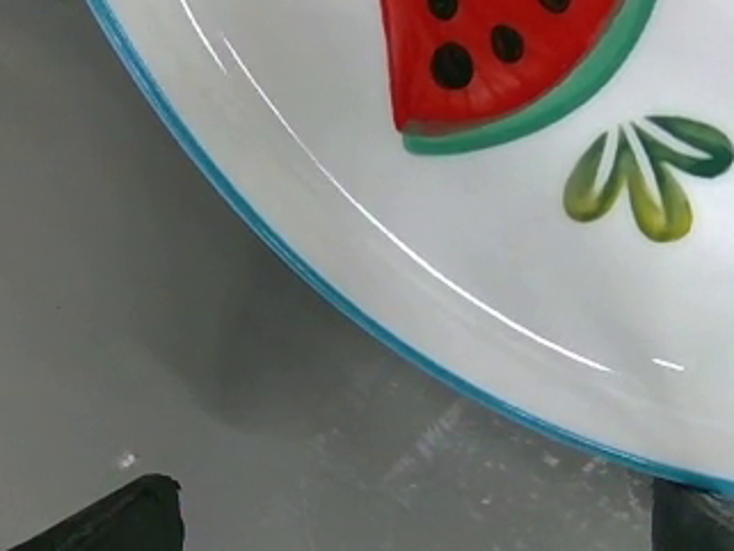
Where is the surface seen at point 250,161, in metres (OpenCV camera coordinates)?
(-0.017, -0.016, 0.132)

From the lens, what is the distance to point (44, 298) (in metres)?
0.158

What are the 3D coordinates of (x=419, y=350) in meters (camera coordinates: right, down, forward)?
(0.008, 0.012, 0.135)

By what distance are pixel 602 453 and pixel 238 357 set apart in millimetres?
62

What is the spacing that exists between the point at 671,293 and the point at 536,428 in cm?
2.9

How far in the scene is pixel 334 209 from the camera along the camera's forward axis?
0.435ft

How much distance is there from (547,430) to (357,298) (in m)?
0.035

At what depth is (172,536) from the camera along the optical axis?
0.465 ft

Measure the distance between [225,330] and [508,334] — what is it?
4.9cm

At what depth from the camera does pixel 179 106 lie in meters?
0.130

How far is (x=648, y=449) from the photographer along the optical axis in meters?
0.129

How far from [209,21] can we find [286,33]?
0.42 inches

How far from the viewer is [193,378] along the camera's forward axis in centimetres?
15.6

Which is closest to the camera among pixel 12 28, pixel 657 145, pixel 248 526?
pixel 657 145

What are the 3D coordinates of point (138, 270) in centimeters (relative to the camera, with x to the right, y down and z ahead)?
(-3.8, 0.0, 15.1)

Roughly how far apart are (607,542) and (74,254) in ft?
0.336

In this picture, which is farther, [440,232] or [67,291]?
[67,291]

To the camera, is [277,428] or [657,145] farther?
[277,428]

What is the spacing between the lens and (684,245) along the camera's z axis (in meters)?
0.121

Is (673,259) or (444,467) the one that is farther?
(444,467)

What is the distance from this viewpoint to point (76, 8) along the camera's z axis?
0.448ft

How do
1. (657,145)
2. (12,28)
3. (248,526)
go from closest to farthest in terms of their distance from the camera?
(657,145) < (12,28) < (248,526)

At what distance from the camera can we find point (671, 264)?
122mm
